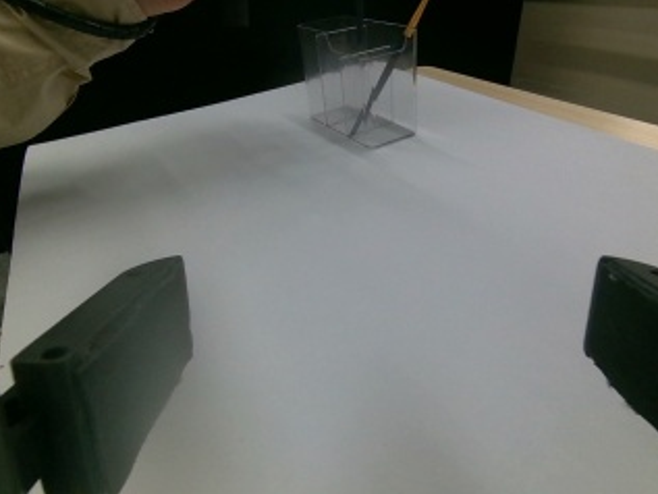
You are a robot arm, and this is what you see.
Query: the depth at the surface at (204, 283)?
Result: 29 cm.
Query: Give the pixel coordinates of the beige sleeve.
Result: (3, 69)
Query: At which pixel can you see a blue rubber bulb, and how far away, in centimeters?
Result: No blue rubber bulb in view, so I can't say.
